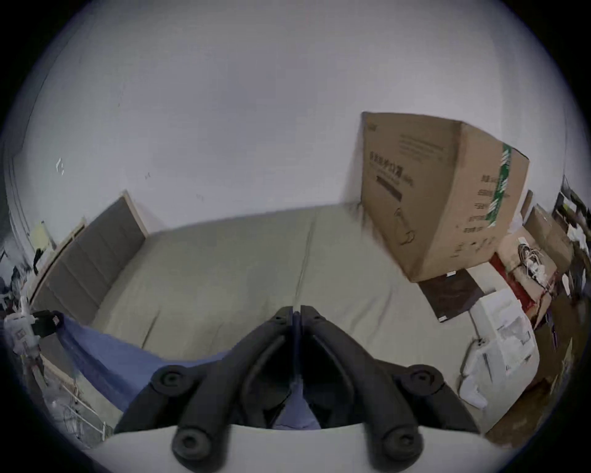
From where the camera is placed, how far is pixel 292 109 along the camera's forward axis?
67.6 centimetres

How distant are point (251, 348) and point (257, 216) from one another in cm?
93.1

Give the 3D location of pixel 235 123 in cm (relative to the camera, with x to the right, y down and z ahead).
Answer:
(-29.0, -54.9, 69.7)

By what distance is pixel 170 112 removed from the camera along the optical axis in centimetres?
60.4

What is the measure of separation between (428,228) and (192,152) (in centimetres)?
108.3

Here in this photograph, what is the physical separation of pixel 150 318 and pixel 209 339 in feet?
0.98

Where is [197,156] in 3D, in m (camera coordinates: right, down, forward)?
(-0.524, -0.430, 0.776)

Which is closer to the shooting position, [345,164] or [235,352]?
[235,352]

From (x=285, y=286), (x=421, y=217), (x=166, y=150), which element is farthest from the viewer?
(x=166, y=150)

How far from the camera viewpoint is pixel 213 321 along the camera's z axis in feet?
1.53

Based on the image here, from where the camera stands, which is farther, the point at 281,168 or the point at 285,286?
the point at 281,168

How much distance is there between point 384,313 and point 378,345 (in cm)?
10.1

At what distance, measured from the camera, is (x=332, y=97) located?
2.086 feet

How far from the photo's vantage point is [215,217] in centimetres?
100.3

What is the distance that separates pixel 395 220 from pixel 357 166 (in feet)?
1.33

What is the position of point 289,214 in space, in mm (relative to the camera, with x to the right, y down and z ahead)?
(-32, -117, 924)

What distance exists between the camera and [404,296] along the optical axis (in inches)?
18.08

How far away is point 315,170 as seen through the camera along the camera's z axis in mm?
866

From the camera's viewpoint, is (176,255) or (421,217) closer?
(421,217)

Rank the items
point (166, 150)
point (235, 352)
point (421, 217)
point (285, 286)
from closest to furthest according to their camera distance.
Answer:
point (235, 352), point (421, 217), point (285, 286), point (166, 150)

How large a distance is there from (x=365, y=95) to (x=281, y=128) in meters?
0.45

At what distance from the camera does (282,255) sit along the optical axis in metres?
0.68

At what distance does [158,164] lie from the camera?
0.77 metres
